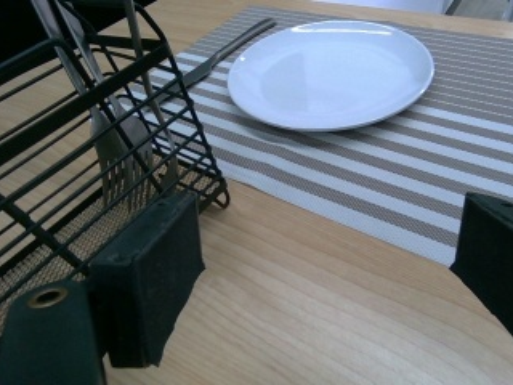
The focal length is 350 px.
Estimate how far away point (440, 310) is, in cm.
19.4
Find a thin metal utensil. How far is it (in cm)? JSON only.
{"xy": [109, 148], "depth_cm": 21.5}
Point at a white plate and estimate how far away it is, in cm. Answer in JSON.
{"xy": [329, 76], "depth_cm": 35.6}
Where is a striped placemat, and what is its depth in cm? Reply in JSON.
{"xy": [499, 132], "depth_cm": 28.0}
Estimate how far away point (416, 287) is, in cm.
20.4
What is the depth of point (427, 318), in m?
0.192
